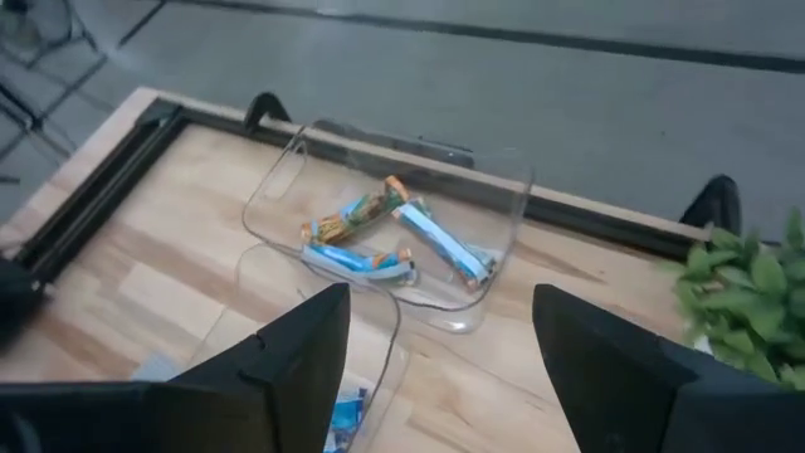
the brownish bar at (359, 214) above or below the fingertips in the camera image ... above
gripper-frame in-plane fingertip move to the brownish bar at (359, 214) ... left 6.3 cm and down 9.6 cm
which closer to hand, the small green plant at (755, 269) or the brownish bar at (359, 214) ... the small green plant
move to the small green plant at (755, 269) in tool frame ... right 22.8 cm, down 6.7 cm and forward 15.2 cm
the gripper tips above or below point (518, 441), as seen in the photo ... above
